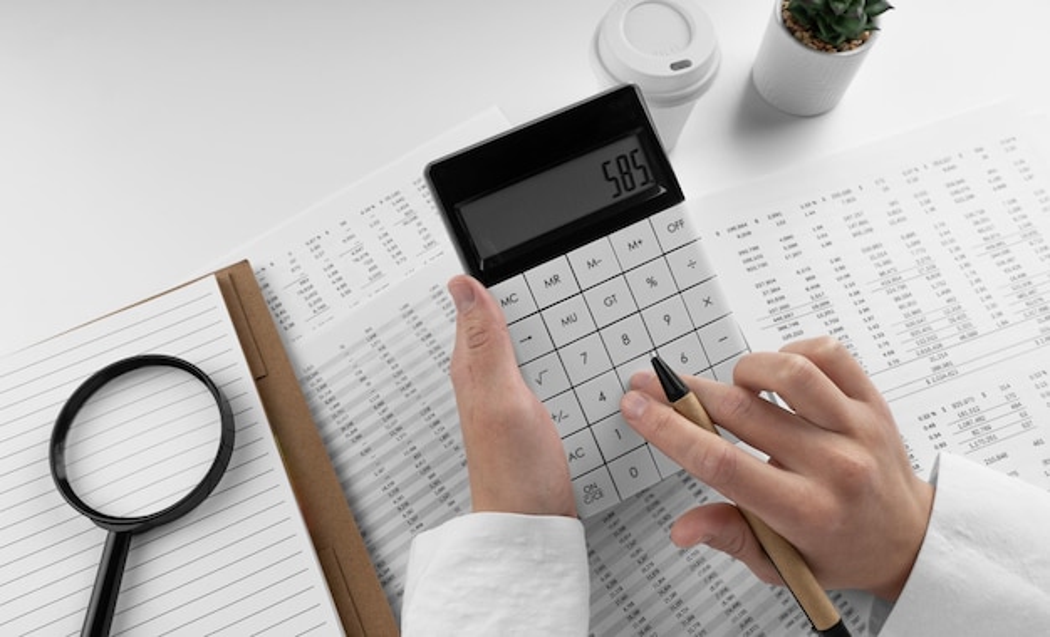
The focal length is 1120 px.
Between the calculator display at 554,183 and the point at 118,12, the greater distance from the camera belongs to the point at 118,12.
Between the magnifying glass lens at 143,441 and the point at 936,36, the greater distance from the camera belongs to the point at 936,36.
From the point at 118,12 to the calculator display at 554,183 it is 27.2 cm.
From where the picture was taken, the calculator keypad at 616,342 is about 49.2 cm away.
